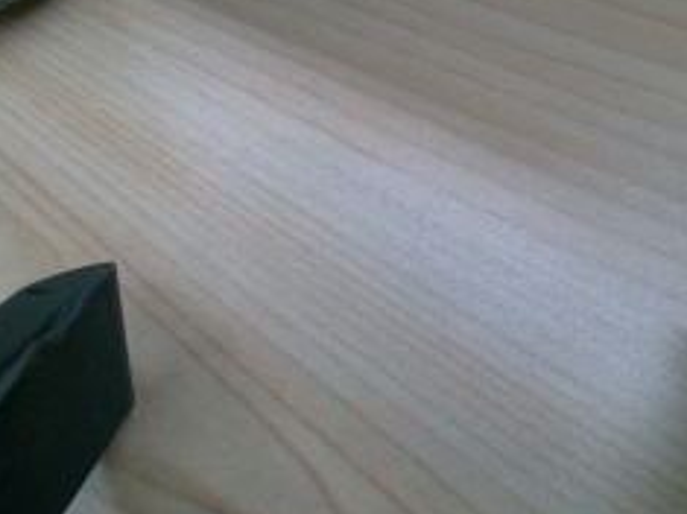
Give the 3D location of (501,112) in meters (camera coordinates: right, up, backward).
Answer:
(0.030, 0.027, -0.117)

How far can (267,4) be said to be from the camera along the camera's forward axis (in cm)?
13.0

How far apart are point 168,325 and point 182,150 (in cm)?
3.3

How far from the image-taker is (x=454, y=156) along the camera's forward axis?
0.113 metres

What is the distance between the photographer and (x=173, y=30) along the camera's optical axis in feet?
0.419

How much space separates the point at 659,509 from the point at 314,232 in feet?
0.218

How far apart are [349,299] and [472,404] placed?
0.025 meters

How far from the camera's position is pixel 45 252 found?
10.9cm

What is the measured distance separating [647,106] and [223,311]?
8.6 cm

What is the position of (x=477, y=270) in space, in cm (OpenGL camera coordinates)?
(2.2, -0.2, -10.4)

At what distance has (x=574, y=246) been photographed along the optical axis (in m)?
0.105

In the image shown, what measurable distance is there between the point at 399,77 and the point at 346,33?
1.5cm

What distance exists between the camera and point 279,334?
0.331ft

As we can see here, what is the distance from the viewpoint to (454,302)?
10.2cm

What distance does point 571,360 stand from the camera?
9.7 cm

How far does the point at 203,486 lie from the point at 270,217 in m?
0.044

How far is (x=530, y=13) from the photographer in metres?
0.127

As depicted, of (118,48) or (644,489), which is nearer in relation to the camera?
(644,489)

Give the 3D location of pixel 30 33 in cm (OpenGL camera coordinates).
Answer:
(-6.2, 4.5, -12.8)
